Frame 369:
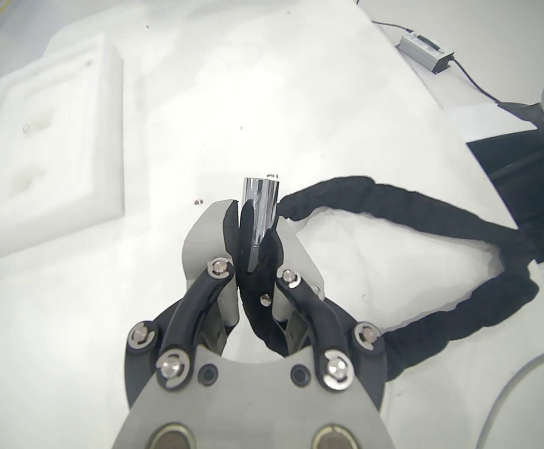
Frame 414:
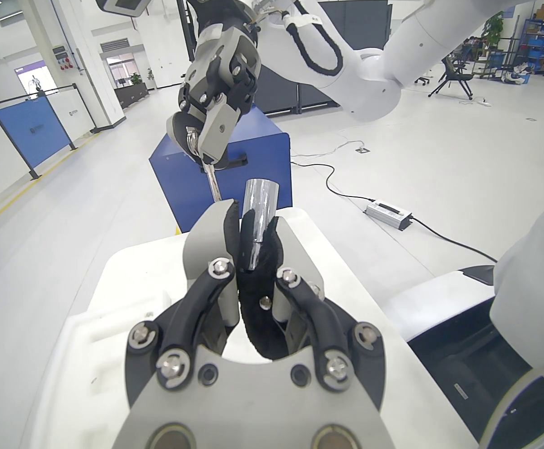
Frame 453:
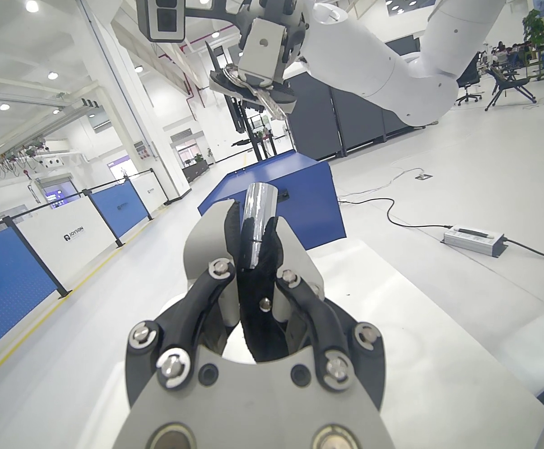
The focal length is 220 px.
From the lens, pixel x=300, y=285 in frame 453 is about 3.5in away.
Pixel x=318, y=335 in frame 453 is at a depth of 2.8in.
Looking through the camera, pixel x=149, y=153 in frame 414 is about 127.1in away.
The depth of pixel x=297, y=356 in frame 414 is 2.6in.
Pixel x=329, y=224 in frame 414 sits 61.6in from the camera.
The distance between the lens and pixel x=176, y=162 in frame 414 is 23.4in.
